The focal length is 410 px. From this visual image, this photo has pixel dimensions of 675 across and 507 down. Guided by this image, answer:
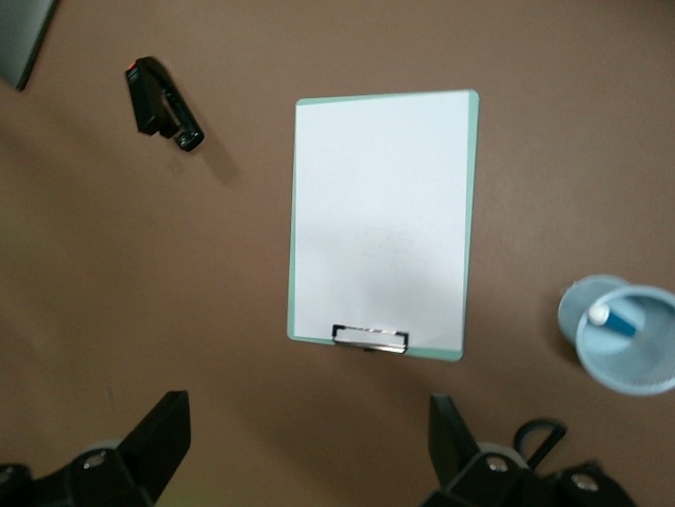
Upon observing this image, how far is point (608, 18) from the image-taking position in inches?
16.44

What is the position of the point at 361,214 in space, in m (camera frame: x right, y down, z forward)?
(0.026, -0.049, 0.501)

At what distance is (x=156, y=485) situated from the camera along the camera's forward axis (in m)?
0.123

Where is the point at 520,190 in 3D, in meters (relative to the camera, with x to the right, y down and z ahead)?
(0.199, -0.071, 0.449)

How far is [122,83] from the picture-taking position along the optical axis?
60.3 cm

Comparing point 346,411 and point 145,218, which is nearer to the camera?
point 346,411

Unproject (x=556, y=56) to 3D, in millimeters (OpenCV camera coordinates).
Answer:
(231, -213, 433)

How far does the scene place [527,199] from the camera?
447 millimetres

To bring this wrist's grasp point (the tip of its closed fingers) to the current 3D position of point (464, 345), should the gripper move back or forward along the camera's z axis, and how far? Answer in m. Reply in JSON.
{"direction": "forward", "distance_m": 0.310}

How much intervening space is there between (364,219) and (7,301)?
642 mm

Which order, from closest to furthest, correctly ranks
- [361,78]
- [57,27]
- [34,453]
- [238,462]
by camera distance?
[361,78], [238,462], [57,27], [34,453]

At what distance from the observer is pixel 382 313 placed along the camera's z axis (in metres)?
0.498

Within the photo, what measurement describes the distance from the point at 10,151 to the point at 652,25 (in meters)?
0.909

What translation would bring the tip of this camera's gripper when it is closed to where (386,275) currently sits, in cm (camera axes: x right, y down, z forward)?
(6.7, -3.6, 33.1)

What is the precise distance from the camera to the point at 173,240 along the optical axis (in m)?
0.588

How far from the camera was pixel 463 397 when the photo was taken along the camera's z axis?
0.477m

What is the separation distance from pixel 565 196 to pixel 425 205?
149 millimetres

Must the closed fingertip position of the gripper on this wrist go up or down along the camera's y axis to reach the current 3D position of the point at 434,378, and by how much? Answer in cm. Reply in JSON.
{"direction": "down", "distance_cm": 8.7}

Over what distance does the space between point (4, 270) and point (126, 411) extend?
331 mm

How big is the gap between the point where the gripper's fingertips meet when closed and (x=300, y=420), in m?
0.412

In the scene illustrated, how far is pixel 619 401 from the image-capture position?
42.9 centimetres

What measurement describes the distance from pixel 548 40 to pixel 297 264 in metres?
0.382

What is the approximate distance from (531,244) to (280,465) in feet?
1.412

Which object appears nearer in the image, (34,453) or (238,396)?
(238,396)

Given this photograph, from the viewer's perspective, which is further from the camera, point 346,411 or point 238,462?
point 238,462

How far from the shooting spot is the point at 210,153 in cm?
56.3

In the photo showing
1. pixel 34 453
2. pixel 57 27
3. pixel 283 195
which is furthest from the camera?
pixel 34 453
